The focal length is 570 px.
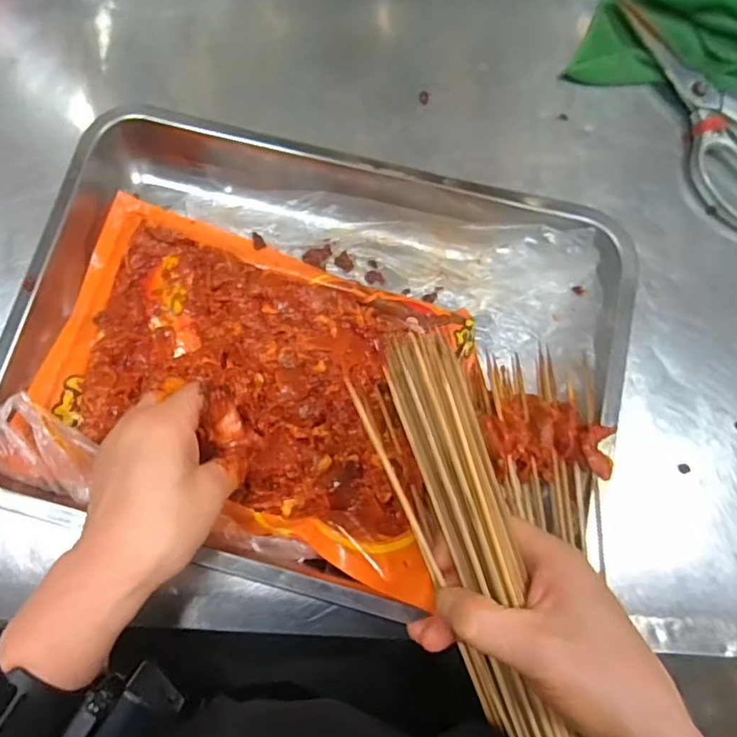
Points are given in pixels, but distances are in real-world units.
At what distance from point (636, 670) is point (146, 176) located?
0.420 meters

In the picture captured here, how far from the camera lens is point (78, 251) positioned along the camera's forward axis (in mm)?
386

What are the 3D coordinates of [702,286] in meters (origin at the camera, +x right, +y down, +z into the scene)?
(0.241, -0.060, 0.475)

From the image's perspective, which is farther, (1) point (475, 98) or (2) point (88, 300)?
(1) point (475, 98)

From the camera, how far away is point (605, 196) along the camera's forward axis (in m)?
0.487

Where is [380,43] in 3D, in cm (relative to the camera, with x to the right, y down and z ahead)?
(0.5, -27.1, 49.2)

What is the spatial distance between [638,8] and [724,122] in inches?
4.65

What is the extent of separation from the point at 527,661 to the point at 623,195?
14.69 inches

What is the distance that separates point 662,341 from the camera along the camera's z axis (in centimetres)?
45.7

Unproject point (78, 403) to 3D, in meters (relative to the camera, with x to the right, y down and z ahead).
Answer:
(-0.195, 0.023, 0.357)

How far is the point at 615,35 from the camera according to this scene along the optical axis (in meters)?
0.519

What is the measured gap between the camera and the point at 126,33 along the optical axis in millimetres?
458

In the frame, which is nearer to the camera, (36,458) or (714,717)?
(36,458)

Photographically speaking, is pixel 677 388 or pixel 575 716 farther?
pixel 677 388

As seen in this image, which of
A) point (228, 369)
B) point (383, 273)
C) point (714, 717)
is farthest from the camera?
point (714, 717)

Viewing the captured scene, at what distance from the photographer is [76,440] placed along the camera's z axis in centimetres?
32.9

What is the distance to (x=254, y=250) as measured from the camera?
16.28 inches

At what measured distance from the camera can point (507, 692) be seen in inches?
11.01

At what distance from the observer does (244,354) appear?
14.98 inches

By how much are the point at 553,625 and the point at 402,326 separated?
0.208 metres

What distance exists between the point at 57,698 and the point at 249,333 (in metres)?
0.235

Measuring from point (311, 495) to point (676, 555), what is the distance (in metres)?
0.247

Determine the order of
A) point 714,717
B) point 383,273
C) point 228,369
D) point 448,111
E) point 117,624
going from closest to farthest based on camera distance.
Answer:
point 117,624, point 228,369, point 383,273, point 448,111, point 714,717
